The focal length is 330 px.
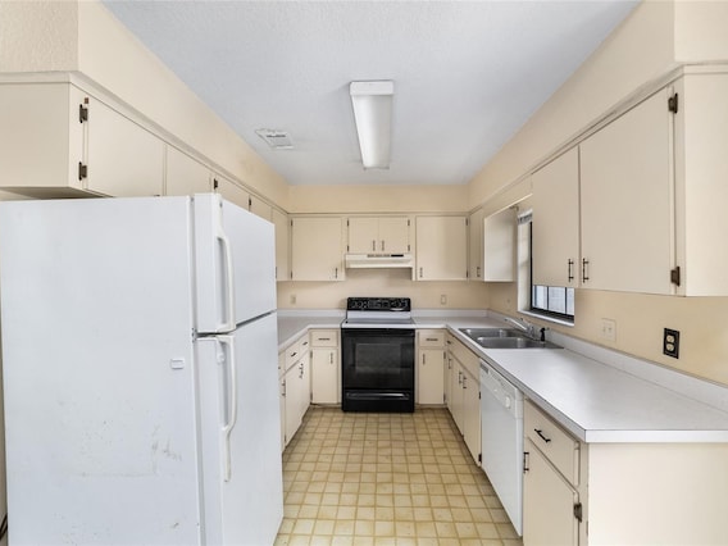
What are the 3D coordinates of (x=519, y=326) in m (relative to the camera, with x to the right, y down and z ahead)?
(1.36, 0.46, 2.79)

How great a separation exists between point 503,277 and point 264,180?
96.1 inches

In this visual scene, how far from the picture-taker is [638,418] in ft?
3.72

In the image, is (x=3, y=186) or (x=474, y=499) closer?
(x=3, y=186)

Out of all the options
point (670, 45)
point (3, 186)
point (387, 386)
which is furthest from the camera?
point (387, 386)

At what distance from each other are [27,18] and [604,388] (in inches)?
108

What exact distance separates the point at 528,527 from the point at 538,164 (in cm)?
204

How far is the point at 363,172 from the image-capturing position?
11.1 feet

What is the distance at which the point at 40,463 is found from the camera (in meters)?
1.23

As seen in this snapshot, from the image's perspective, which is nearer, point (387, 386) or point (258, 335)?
point (258, 335)

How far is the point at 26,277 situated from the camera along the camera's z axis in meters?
1.22

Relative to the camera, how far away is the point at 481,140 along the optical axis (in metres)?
2.54

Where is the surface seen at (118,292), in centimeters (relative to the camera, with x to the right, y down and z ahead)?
(-87, 7, 120)

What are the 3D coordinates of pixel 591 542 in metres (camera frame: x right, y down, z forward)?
(0.78, 0.92, 1.08)

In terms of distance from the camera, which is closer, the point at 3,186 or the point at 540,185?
the point at 3,186

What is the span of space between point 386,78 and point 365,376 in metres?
2.76

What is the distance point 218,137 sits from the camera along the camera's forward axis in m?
2.24

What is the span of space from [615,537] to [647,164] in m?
1.34

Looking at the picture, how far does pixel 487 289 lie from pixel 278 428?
290 cm

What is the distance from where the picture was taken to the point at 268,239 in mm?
1776

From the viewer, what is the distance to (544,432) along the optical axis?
4.52 feet

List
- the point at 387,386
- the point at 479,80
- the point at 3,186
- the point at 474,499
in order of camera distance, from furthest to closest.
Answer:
the point at 387,386 → the point at 474,499 → the point at 479,80 → the point at 3,186

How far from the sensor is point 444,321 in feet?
12.6
